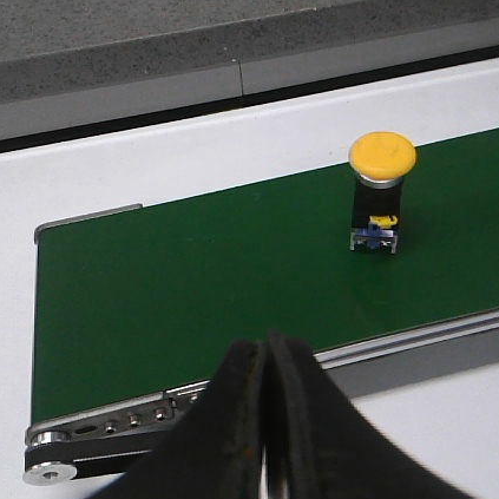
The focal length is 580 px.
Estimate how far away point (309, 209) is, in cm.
41.0
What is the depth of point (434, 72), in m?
0.612
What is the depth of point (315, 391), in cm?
8.9
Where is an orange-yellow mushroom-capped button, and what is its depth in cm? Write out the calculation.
Position in the image: (381, 156)
Edge pixels: (349, 156), (415, 156)
Apparent size = 415 - 349 = 66 px
True size ≈ 3.6 cm
Distance = focal length · true size / apparent size = 580 · 3.6 / 66 = 31.6 cm
